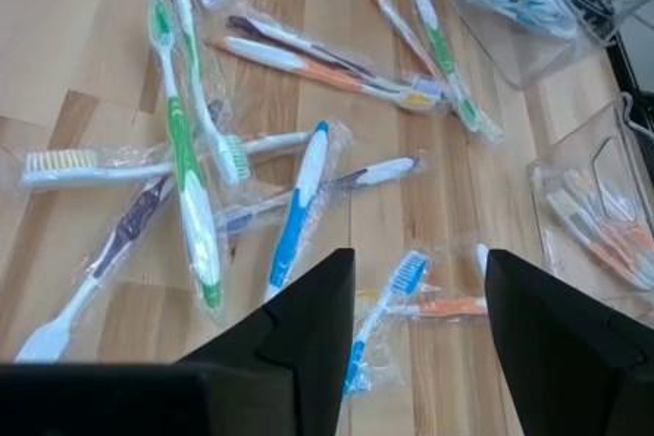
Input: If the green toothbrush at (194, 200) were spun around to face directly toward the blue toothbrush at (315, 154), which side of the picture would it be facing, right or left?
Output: right
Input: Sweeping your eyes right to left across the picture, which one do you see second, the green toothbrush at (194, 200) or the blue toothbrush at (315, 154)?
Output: the green toothbrush
